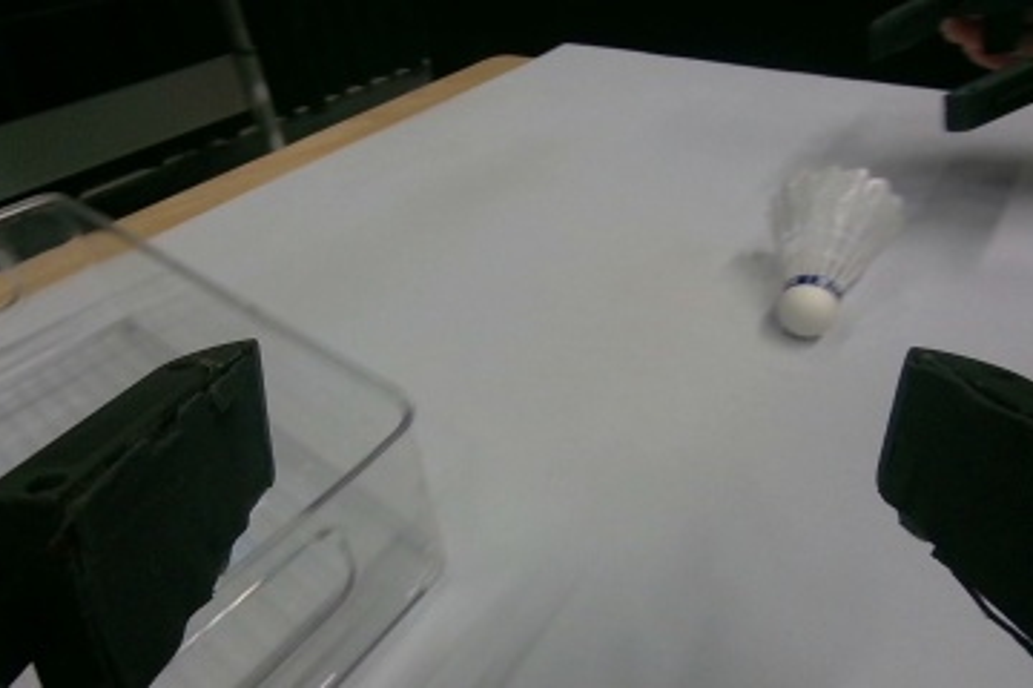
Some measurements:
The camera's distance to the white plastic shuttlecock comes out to 0.30 m.
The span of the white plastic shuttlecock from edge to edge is 0.05 m.
